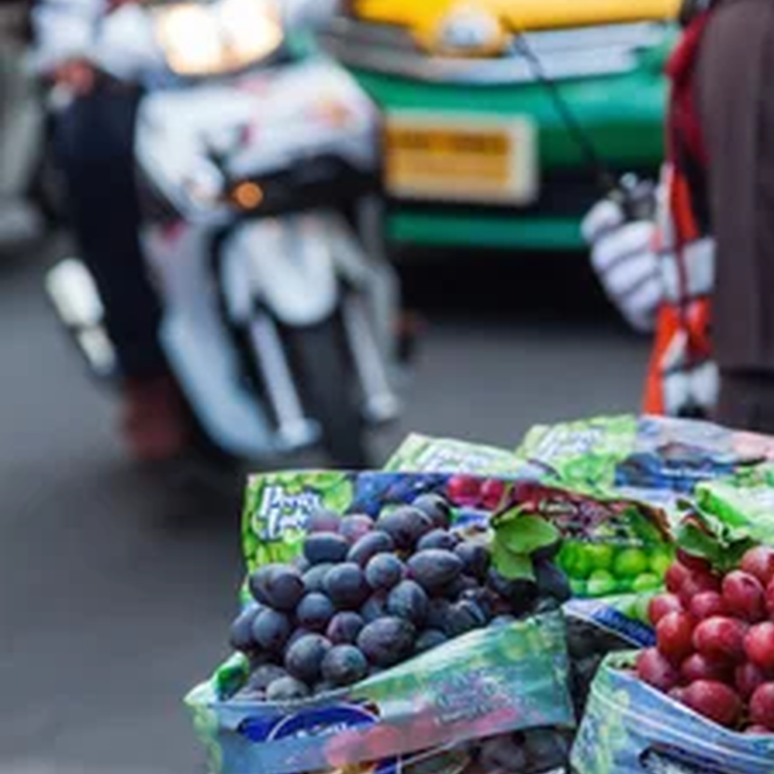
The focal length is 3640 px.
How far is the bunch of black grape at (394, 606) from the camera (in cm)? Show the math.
Opposite edges: (243, 666), (552, 540)
Real size ~ 30.5 cm
Size in the image = sqrt((552 - 243)**2 + (666 - 540)**2) = 334 px
Distance from the camera = focal length * real size / size in the image = 3640 * 30.5 / 334 = 332.4 cm
